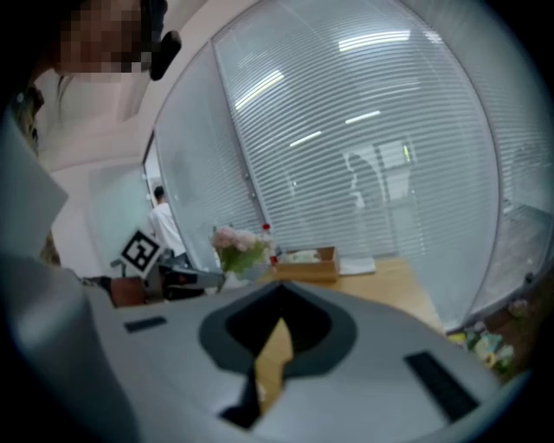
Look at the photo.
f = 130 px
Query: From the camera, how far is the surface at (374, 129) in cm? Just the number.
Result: 32
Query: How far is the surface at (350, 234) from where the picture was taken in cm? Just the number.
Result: 46
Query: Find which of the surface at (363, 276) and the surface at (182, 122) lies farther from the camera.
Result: surface at (182, 122)
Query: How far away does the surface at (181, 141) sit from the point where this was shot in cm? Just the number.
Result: 80
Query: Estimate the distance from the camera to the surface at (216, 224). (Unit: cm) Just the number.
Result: 84
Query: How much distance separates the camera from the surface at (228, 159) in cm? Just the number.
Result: 64
